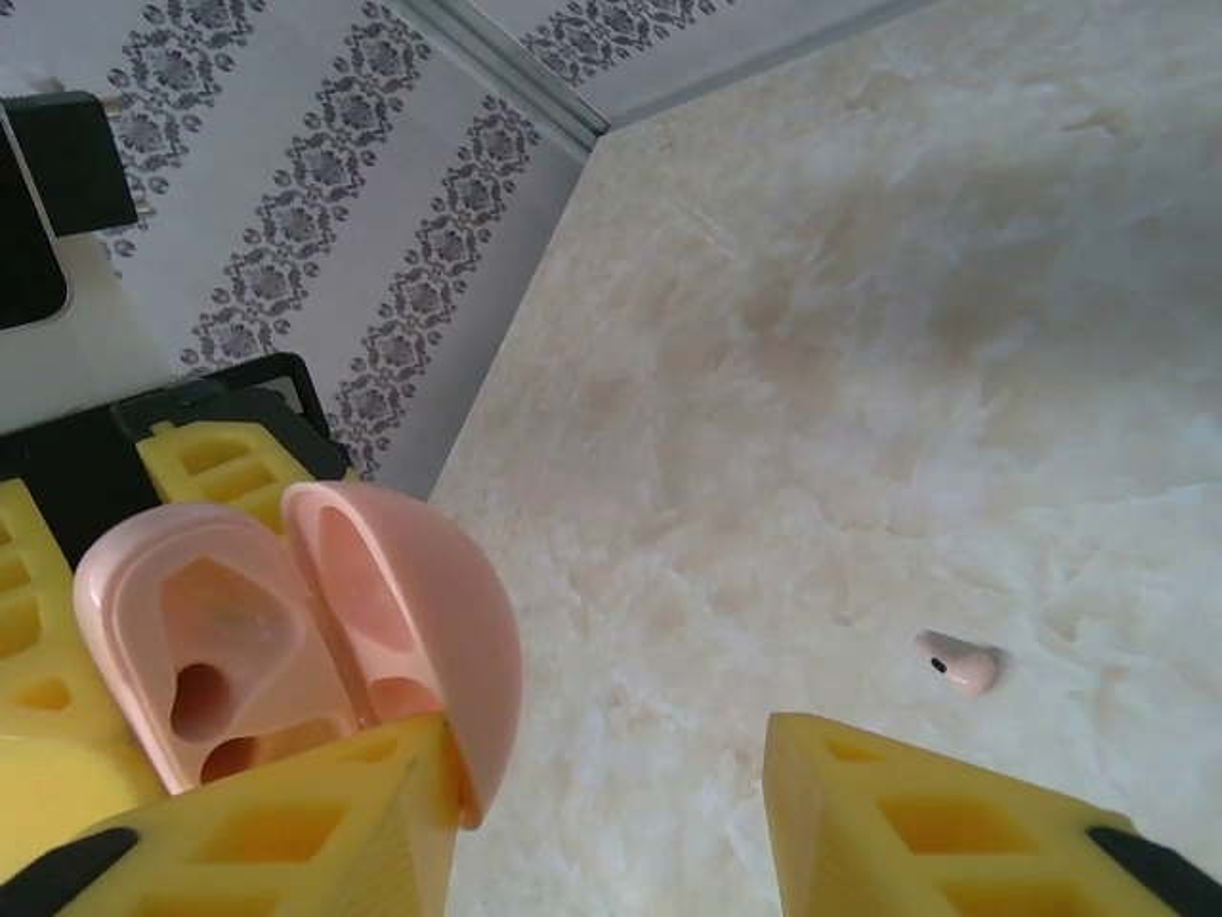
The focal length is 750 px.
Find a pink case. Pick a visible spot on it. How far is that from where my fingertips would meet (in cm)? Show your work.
Where the fingertips would meet: at (616, 750), depth ≈ 9.3 cm
Pink case: at (249, 648), depth ≈ 9.0 cm
Forward = object depth - fingertip depth = 9.0 - 9.3 = -0.3 cm
Right of the fingertips ≈ -4.4 cm
Down from the fingertips ≈ -1.3 cm
Total distance = √(forward² + right² + down²) = √((-0.3)² + (-4.4)² + (-1.3)²) = 4.6 cm
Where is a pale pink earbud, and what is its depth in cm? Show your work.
Pixel: (965, 663)
Edge pixels: (928, 630), (990, 687)
Span in the image = √((990 - 928)² + (687 - 630)²) = 84 px
Real span ≈ 3.1 cm
Distance = focal length · real span / span in the image = 750 · 3.1 / 84 = 27.7 cm
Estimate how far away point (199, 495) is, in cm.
11.7
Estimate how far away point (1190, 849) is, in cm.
20.7
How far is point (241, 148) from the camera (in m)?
0.652
